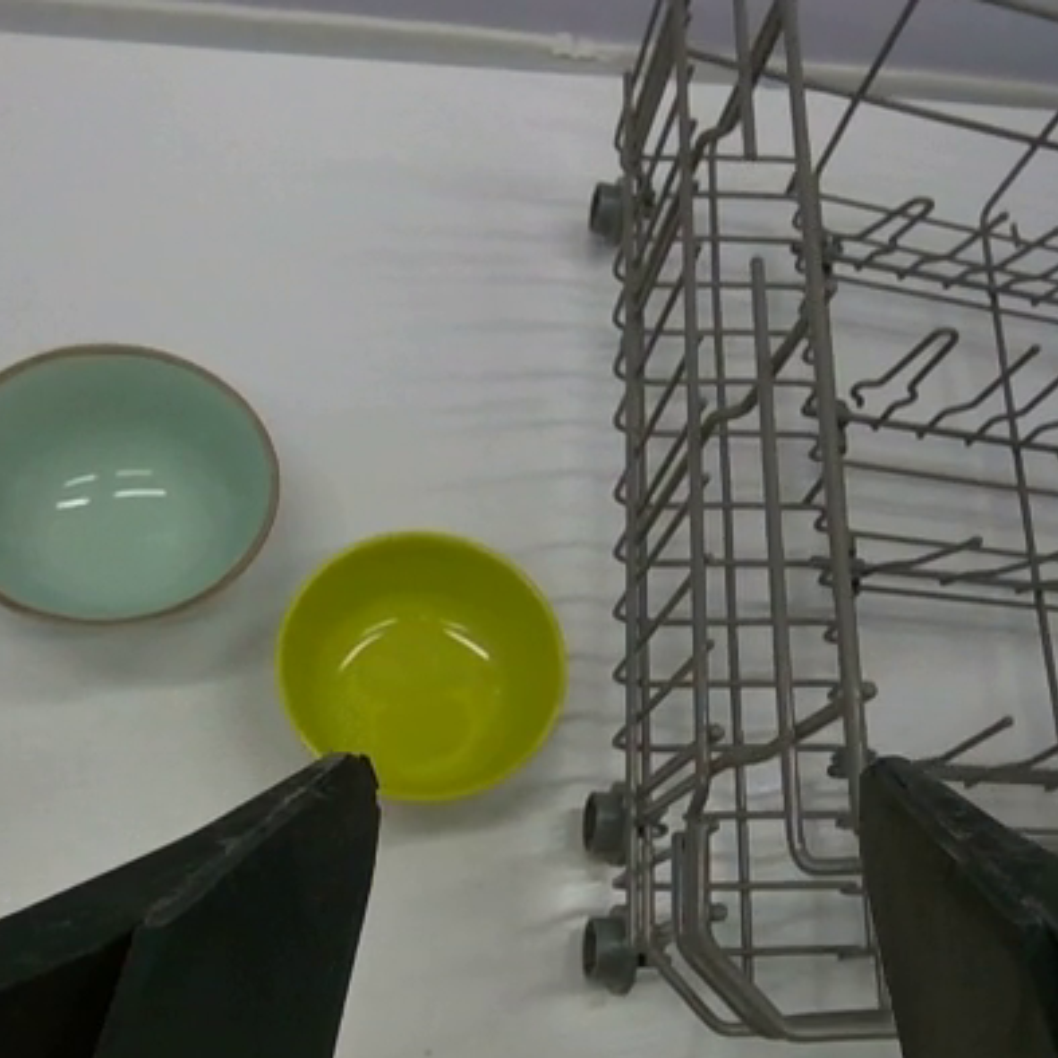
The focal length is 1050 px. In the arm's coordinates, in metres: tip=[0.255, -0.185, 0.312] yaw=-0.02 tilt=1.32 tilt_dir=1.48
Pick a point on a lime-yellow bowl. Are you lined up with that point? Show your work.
Lime-yellow bowl: at (420, 643)
Going straight down, the gripper lands at: (428, 1003)
Error right in the picture ~ -0.018 m
Error up in the picture ~ 0.149 m
Picture right, in the arm's axes = (cos(yaw), sin(yaw)) = (cos(-0.02), sin(-0.02)) = (1.000, -0.020)
Picture up, in the arm's axes = (-sin(yaw), cos(yaw)) = (0.020, 1.000)
Move = error right * picture right + error up * picture up = -0.018 * (1.000, -0.020) + 0.149 * (0.020, 1.000) = (-0.015, 0.149) m
Goal = tip + move = (0.255, -0.185) + (-0.015, 0.149) = (0.240, -0.036) m
Length of the move = sqrt((-0.015)**2 + 0.149**2) = 0.150 m
Lined up (within 0.02 m)? 0.150 >= 0.02, so no
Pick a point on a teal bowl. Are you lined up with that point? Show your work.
Teal bowl: at (103, 482)
Going straight down, the gripper lands at: (428, 1003)
Error right in the picture ~ -0.152 m
Error up in the picture ~ 0.197 m
Picture right, in the arm's axes = (cos(yaw), sin(yaw)) = (cos(-0.02), sin(-0.02)) = (1.000, -0.020)
Picture up, in the arm's axes = (-sin(yaw), cos(yaw)) = (0.020, 1.000)
Move = error right * picture right + error up * picture up = -0.152 * (1.000, -0.020) + 0.197 * (0.020, 1.000) = (-0.148, 0.200) m
Goal = tip + move = (0.255, -0.185) + (-0.148, 0.200) = (0.107, 0.015) m
Length of the move = sqrt((-0.148)**2 + 0.200**2) = 0.249 m
Lined up (within 0.02 m)? 0.249 >= 0.02, so no
